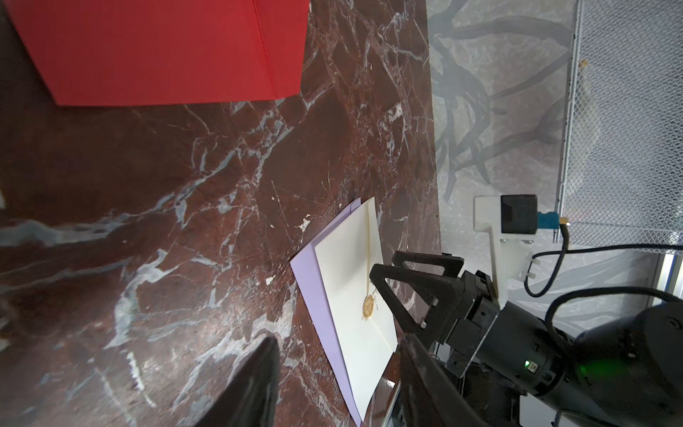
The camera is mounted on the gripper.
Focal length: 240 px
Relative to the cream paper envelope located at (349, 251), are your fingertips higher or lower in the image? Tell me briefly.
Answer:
The fingertips are lower in the image.
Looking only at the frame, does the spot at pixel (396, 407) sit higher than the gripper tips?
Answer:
No.
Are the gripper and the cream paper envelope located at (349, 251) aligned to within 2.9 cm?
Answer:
no
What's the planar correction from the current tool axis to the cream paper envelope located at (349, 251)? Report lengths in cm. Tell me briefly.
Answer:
Go 1.0 cm right and 5.7 cm down.
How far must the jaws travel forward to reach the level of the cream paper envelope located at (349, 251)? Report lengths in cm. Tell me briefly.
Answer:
About 14.1 cm along the axis.
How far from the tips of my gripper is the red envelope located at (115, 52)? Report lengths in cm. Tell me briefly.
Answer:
About 14.9 cm straight-line.
